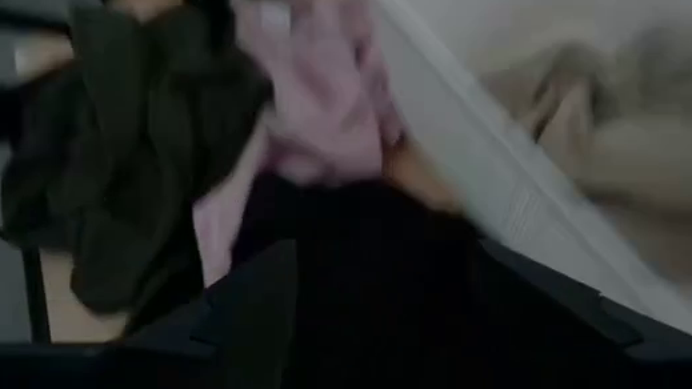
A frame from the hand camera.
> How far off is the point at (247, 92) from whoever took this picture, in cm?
45.5 centimeters.
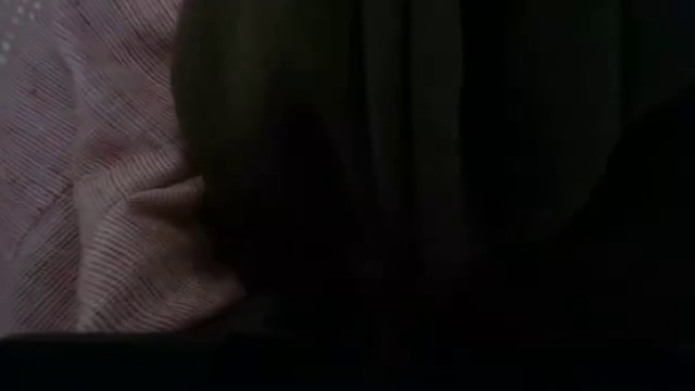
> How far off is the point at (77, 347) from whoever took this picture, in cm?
3.6 centimeters.
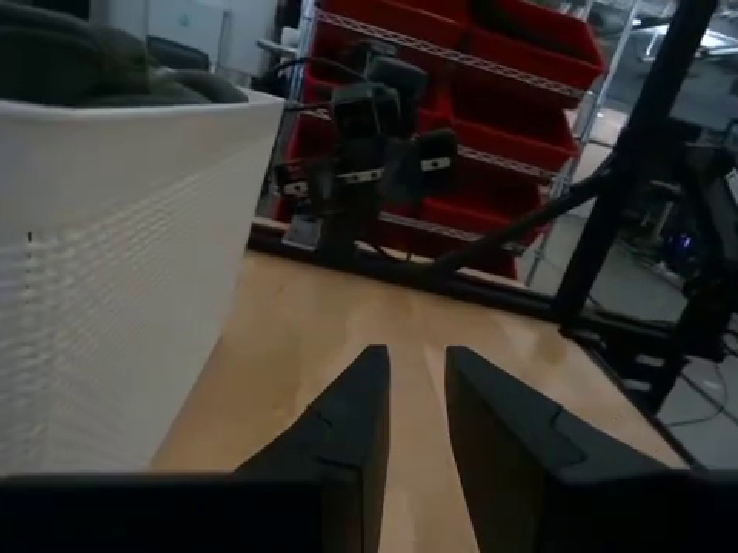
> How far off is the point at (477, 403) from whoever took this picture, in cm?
8.1 centimeters.
